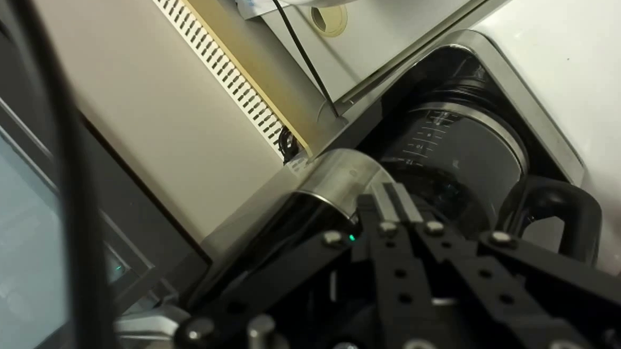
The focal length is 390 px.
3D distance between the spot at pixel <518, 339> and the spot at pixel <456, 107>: 29.7 cm
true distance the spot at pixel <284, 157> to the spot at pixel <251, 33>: 22.4 cm
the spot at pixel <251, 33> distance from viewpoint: 66.5 cm
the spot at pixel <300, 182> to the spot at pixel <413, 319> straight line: 15.1 cm
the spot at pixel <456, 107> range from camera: 34.3 cm
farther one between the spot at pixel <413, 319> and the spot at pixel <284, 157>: The spot at pixel <284, 157>
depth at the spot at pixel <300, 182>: 22.7 cm
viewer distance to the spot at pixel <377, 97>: 36.3 cm
